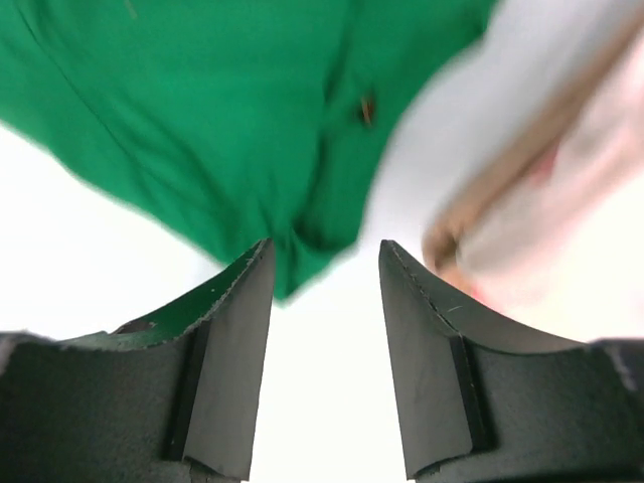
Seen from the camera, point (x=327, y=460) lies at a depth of 11.7 in.
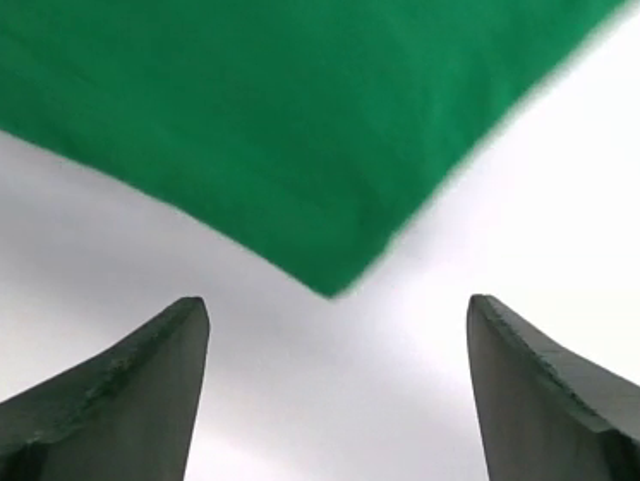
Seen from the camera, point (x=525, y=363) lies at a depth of 4.1 in.
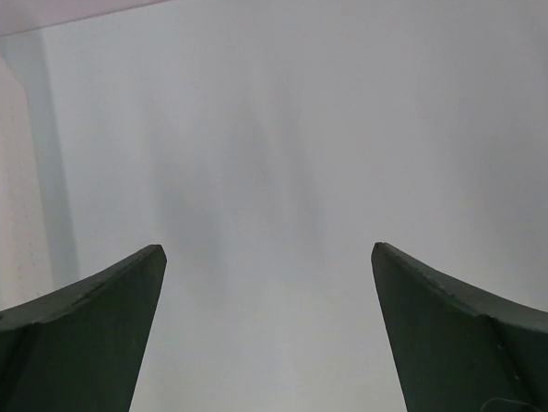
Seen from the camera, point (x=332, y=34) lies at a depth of 14.9 in.
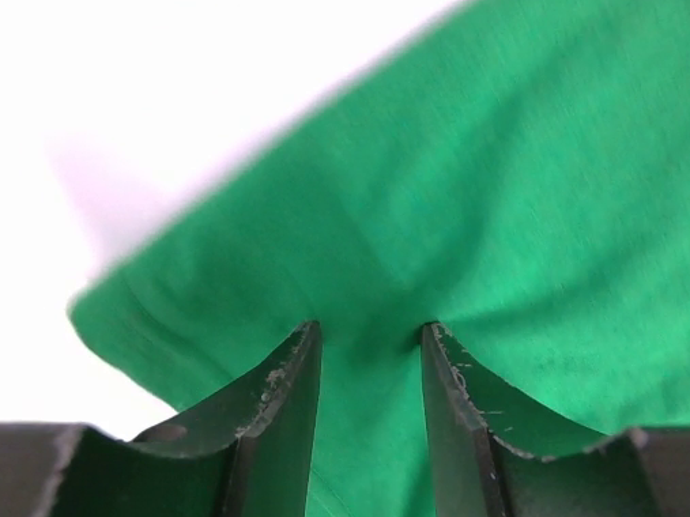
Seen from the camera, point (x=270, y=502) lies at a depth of 3.2 in.
